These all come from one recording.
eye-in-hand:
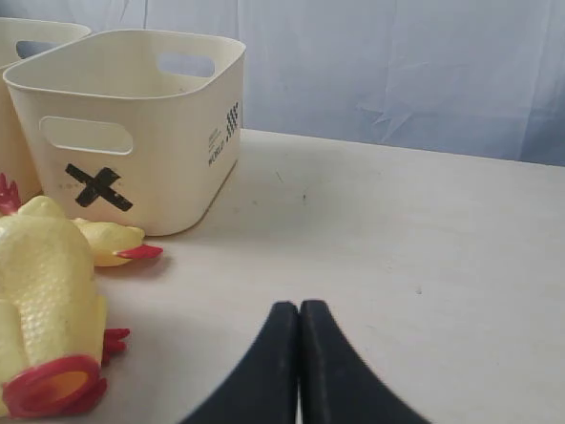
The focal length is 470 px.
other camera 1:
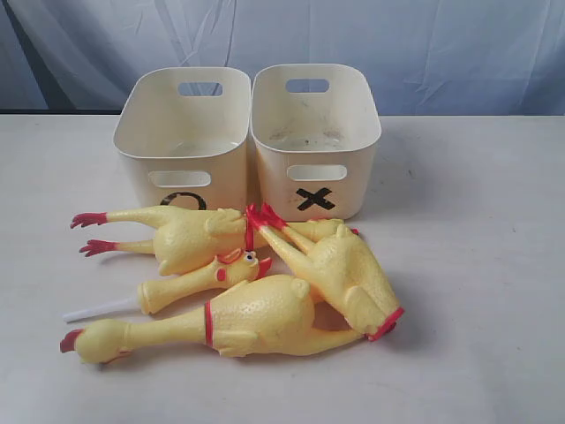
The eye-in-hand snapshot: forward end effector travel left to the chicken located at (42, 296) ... 5.6 inches.
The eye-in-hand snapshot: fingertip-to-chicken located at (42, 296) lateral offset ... Left: 5.8 inches.
